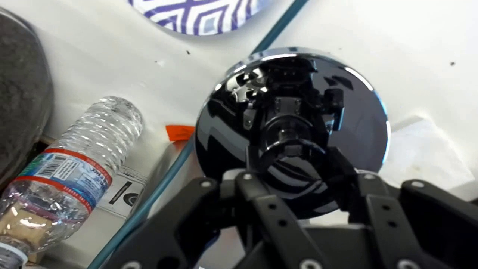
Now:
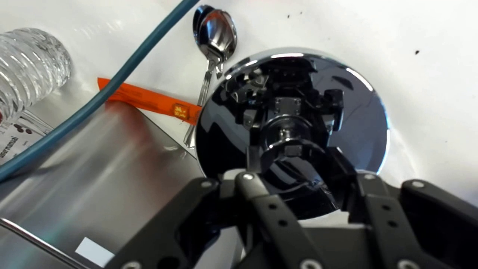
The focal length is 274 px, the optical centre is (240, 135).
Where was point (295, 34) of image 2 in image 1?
hidden
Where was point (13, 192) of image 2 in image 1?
hidden
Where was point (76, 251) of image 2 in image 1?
out of view
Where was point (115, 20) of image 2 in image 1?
[175, 78]
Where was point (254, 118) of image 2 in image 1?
moved
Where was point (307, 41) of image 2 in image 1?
hidden
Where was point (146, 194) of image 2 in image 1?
hidden
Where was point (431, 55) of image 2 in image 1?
[466, 63]
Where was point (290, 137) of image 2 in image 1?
moved
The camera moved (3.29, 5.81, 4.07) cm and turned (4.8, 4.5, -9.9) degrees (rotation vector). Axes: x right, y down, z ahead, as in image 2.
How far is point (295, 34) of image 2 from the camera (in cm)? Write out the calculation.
In image 1: hidden, so can't triangulate
Estimated depth ≈ 24.1 cm
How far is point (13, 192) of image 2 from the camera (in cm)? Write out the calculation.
In image 1: hidden, so can't triangulate
Estimated depth ≈ 19.6 cm
